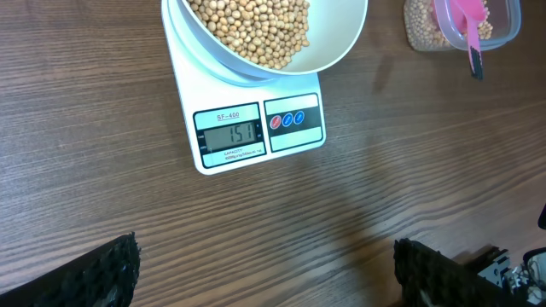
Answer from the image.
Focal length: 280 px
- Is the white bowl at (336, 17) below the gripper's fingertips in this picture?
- No.
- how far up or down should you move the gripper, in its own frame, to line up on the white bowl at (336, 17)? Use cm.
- Up by 7.4 cm.
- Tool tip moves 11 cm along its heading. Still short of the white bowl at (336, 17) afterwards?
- Yes.
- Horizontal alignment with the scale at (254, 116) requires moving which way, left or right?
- Left.
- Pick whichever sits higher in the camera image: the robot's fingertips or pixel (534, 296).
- The robot's fingertips.
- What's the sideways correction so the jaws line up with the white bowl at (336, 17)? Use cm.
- Right by 6.0 cm.
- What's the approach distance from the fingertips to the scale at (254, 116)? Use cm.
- 20.0 cm.
